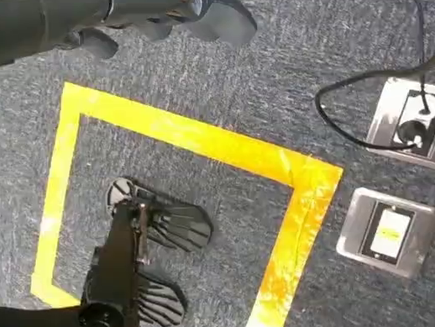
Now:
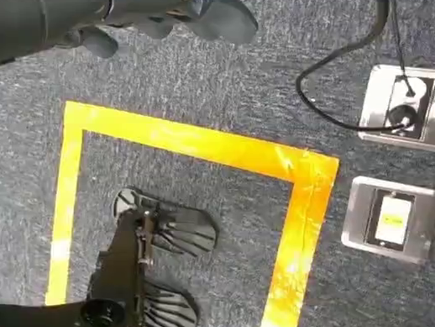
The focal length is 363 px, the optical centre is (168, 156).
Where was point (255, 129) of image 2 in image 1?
[260, 130]
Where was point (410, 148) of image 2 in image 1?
[416, 164]
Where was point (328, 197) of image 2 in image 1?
[328, 205]
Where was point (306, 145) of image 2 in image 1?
[311, 151]
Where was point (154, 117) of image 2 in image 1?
[156, 107]
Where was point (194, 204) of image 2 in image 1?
[191, 200]
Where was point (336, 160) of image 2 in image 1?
[339, 169]
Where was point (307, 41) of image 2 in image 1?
[323, 45]
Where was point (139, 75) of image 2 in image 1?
[144, 62]
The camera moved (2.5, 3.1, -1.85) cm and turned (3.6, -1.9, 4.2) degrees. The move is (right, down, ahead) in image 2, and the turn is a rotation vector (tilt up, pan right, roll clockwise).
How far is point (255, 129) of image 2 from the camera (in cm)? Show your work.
Same point in image 1: (260, 130)
Lens distortion: small
Corrected for the turn = (260, 130) rotated by (-3.6, 1.9, -4.2) degrees = (271, 146)
Disparity in y = 146 − 129 = 17 px
Pixels from centre = 146 − 156 = -10 px
Depth = (focal length × move down − pixels from centre × move ahead) / disparity = (363 × 3.1 − (-10) × (-1.85)) / 17 = (1125.3 − 18.5) / 17 = 1106.8 / 17 = 65.1 cm
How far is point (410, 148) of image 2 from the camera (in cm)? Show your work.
Same point in image 1: (416, 164)
Lens distortion: small
Corrected for the turn = (416, 164) rotated by (-3.6, 1.9, -4.2) degrees = (435, 168)
Disparity in x = 435 − 410 = 25 px
Pixels from centre = 435 − 168 = 267 px
Depth = (focal length × move right − pixels from centre × move ahead) / disparity = (363 × 2.5 − 267 × (-1.85)) / 25 = (907.5 − (-493.95)) / 25 = 1401.45 / 25 = 56.1 cm
